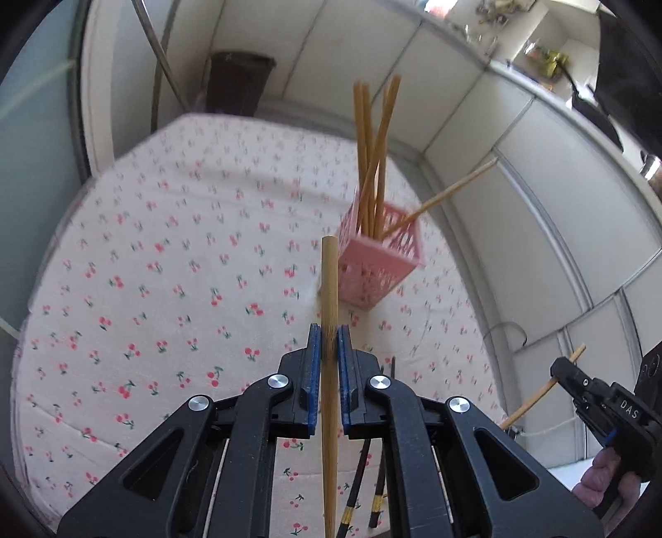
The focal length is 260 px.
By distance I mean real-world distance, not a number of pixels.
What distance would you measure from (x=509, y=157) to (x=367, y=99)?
870 mm

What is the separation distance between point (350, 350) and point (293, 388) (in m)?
0.03

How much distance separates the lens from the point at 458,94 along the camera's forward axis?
92.1cm

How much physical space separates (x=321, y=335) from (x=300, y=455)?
146 millimetres

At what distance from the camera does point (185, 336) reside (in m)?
0.20

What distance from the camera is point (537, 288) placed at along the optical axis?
0.60 m

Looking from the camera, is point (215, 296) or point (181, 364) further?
point (215, 296)

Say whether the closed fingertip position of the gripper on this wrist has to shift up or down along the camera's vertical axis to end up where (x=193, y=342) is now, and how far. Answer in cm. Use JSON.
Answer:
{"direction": "down", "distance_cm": 2.9}

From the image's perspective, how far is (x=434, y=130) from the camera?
1120mm

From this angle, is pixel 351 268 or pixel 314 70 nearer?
pixel 351 268

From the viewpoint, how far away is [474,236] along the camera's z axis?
88.1cm

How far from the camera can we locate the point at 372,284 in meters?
0.26

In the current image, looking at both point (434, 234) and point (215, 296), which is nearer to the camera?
point (215, 296)

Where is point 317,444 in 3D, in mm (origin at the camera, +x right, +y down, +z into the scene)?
(-11, 156, 191)

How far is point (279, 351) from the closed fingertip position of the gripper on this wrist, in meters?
0.12

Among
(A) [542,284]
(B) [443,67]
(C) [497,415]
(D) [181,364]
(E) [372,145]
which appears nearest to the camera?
(D) [181,364]

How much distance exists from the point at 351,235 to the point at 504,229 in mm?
813

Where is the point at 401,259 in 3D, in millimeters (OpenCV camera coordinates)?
(61, -10, 216)

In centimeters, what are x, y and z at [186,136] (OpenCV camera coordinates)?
(-24.5, -22.7, 33.9)

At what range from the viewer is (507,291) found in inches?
27.96

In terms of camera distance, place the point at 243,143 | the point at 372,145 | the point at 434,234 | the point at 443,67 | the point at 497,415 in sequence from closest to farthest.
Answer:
the point at 372,145
the point at 497,415
the point at 243,143
the point at 434,234
the point at 443,67

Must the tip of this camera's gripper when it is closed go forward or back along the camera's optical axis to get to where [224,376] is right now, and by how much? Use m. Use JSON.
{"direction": "forward", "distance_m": 0.064}

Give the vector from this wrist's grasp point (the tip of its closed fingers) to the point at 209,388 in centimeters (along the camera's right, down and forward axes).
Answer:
(-10.2, 6.6, 5.2)

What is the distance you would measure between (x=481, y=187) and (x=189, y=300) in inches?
41.06

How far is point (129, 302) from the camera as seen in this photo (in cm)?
18.6

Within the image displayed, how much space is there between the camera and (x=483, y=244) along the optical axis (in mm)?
837

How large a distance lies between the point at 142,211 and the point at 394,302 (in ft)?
1.10
